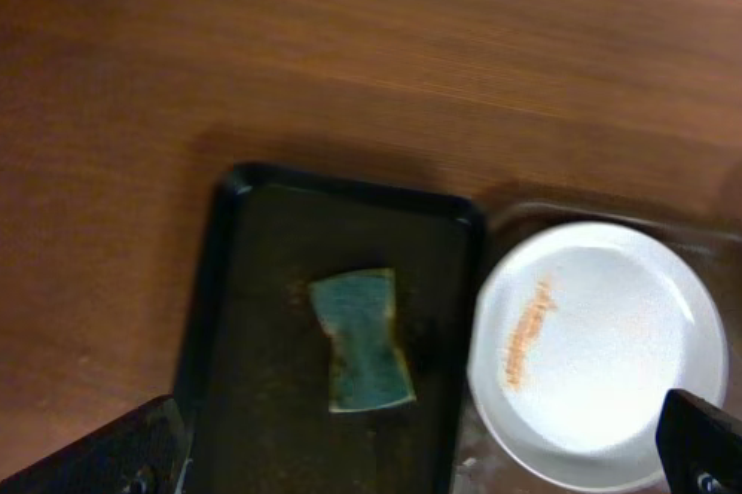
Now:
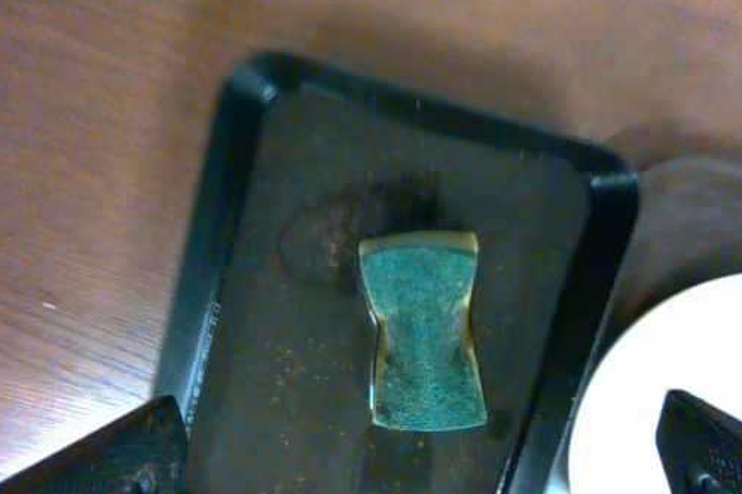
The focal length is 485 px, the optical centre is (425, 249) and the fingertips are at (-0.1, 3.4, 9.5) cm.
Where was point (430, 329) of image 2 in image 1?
[363, 333]
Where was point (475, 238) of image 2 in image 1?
[392, 270]
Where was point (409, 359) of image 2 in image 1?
[351, 357]
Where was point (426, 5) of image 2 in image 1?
[344, 127]
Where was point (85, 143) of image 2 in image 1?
[118, 239]
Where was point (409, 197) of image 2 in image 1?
[344, 248]
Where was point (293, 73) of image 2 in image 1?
[261, 174]
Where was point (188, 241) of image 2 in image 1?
[192, 296]
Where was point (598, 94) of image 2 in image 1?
[464, 169]
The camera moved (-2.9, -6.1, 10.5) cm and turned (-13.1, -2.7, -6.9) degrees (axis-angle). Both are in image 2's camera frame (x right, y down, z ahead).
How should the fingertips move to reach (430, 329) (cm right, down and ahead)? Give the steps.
Match in image 1: (363, 333)
Lens distortion: small
Corrected for the turn = (363, 333) rotated by (13.1, 2.7, 6.9) degrees = (384, 215)
Shift in y = 215 - 329 = -114 px
Pixels from centre = 215 - 249 = -34 px
Depth = (focal length · move down - pixels from centre · move ahead) / shift = (485 · (-6.1) - (-34) · 10.5) / (-114) = (-2958.5 - (-357)) / (-114) = -2601.5 / (-114) = 22.8 cm
Right of the camera = (x - centre x) · depth / focal length = (430 - 425) · 22.8 / 485 = 0.2 cm
Down from the camera = (y - centre y) · depth / focal length = (329 - 249) · 22.8 / 485 = 3.8 cm
From the fingertips = (right, down, depth) - fingertips = (0.2, 3.8, 22.8) - (-0.1, 3.4, 9.5) = (0.3, 0.4, 13.3) cm
Is that point where the fingertips would close? no
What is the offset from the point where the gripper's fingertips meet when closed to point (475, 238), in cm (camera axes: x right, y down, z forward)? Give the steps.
Match in image 1: (392, 270)
Lens distortion: small
Corrected for the turn = (392, 270) rotated by (13.1, 2.7, 6.9) degrees = (419, 156)
Shift in y = 156 - 238 = -82 px
Pixels from centre = 156 - 249 = -93 px
Depth = (focal length · move down - pixels from centre · move ahead) / shift = (485 · (-6.1) - (-93) · 10.5) / (-82) = (-2958.5 - (-976.5)) / (-82) = -1982 / (-82) = 24.2 cm
Right of the camera = (x - centre x) · depth / focal length = (475 - 425) · 24.2 / 485 = 2.5 cm
Down from the camera = (y - centre y) · depth / focal length = (238 - 249) · 24.2 / 485 = -0.5 cm
From the fingertips = (right, down, depth) - fingertips = (2.5, -0.5, 24.2) - (-0.1, 3.4, 9.5) = (2.6, -3.9, 14.7) cm
Is that point where the fingertips would close? no
